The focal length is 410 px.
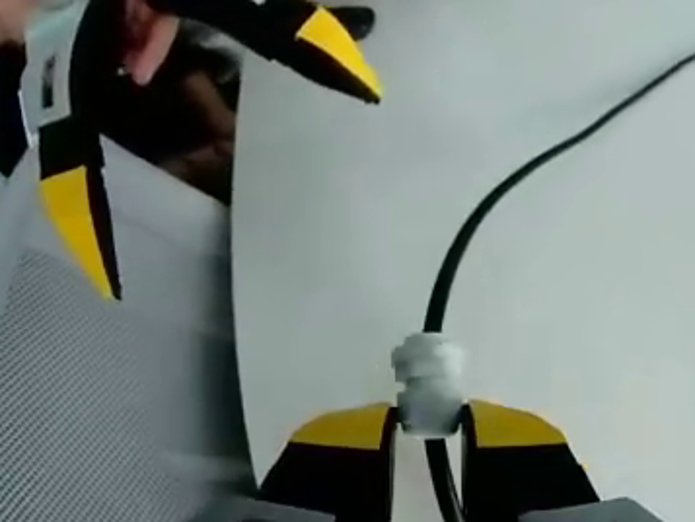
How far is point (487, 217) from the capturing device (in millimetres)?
255

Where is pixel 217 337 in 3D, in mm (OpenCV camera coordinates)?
(-102, 61, 307)

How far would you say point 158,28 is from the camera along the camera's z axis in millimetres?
166

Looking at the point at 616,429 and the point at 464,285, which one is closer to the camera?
the point at 616,429

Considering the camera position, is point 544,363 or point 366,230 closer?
point 544,363

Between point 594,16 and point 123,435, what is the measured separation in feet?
1.836

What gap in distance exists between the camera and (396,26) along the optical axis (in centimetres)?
40.3

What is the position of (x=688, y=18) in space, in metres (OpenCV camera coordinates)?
(0.372, -0.262, 0.278)

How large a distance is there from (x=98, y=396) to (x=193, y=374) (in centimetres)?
7.6

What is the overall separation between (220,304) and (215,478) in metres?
0.137

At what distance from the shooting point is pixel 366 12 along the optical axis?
398mm

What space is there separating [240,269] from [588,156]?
268mm

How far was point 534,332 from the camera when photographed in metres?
0.211

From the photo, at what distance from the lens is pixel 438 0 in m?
0.409

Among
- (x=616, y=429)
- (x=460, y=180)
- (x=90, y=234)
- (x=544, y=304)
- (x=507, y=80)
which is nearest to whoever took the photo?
(x=90, y=234)

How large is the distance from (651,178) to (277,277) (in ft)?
0.894

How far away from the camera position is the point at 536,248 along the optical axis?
0.765 feet

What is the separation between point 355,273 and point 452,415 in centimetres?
16.4

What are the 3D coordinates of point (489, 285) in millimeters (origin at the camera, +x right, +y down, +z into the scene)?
(83, 16, 233)

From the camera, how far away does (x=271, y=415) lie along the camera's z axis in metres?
0.239

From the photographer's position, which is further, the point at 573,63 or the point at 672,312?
the point at 573,63

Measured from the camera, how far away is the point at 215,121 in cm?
74.0

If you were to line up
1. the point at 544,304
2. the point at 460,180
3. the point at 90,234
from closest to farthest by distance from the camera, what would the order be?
the point at 90,234 < the point at 544,304 < the point at 460,180
